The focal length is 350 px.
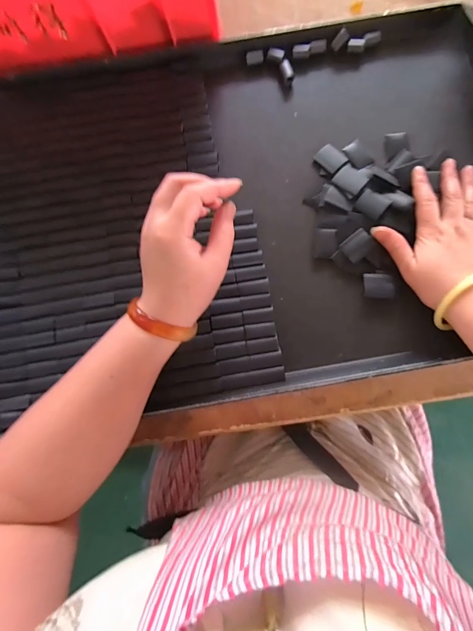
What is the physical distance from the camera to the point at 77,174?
1.213 feet

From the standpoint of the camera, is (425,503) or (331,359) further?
(425,503)

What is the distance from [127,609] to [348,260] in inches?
13.15

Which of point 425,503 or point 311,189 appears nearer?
point 311,189

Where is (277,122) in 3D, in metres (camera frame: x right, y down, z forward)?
(0.049, -0.228, 0.379)

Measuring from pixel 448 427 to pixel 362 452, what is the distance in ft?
2.781

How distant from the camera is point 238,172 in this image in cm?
37.7

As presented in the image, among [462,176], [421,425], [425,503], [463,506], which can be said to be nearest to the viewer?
[462,176]

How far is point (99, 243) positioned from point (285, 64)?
0.968 ft

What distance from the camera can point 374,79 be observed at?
0.371 m

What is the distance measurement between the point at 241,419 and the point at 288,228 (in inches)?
8.38

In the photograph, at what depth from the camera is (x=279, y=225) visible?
0.370 m

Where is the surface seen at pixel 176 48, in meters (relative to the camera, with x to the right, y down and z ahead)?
(-0.069, -0.311, 0.373)

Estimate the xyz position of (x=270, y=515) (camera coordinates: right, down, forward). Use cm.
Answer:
(2.9, 15.4, 29.0)

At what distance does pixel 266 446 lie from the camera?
43.7 centimetres

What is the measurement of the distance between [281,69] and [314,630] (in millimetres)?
496

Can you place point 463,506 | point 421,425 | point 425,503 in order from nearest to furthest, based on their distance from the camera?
1. point 425,503
2. point 421,425
3. point 463,506

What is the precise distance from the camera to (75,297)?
0.380 metres

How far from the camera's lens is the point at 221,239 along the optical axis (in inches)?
11.22

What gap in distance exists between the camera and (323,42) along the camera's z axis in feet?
1.196

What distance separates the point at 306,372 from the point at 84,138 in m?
0.344

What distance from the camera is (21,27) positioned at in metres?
0.344
